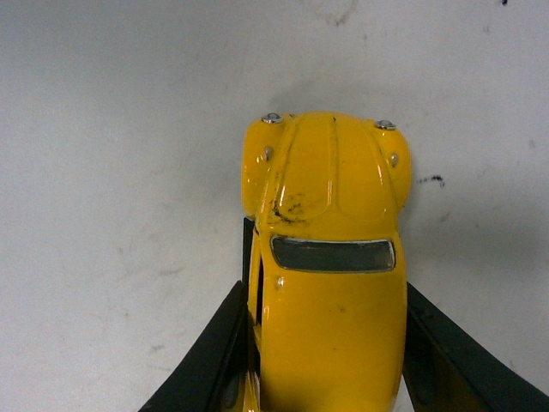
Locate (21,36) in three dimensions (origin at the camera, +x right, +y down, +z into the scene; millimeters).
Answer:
(-78, -54, 104)

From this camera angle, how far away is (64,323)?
0.361ft

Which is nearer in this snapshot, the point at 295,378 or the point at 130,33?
the point at 295,378

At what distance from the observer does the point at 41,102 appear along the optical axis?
105mm

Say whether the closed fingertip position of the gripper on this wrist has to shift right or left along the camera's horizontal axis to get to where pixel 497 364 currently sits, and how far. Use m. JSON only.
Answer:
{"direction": "right", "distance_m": 0.035}

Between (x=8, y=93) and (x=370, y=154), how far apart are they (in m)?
0.110

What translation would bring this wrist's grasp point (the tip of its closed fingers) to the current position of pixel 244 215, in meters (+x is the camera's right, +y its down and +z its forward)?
(-0.018, -0.021, 0.011)

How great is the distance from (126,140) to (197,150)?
0.88 inches

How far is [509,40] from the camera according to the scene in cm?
12.0

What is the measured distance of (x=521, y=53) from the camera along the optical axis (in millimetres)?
121

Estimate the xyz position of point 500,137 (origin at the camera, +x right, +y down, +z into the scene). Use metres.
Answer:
(0.082, -0.026, 0.122)

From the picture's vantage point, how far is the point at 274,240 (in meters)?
0.081

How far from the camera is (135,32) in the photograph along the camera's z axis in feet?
0.348

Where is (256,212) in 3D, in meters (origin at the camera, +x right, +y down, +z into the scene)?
(-0.005, 0.001, 0.088)

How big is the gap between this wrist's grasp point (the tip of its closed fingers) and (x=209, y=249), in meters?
0.033

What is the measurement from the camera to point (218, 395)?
65 millimetres

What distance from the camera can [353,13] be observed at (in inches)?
4.55

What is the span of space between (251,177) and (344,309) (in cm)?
3.9

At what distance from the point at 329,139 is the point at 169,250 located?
62mm

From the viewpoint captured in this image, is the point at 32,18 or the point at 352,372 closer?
the point at 352,372

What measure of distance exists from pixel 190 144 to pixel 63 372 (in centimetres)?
8.6

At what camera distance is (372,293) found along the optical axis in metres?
0.076

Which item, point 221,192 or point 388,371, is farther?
point 221,192

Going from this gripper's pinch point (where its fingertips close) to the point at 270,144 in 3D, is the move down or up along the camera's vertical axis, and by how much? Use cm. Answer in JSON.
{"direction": "up", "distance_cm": 3.9}
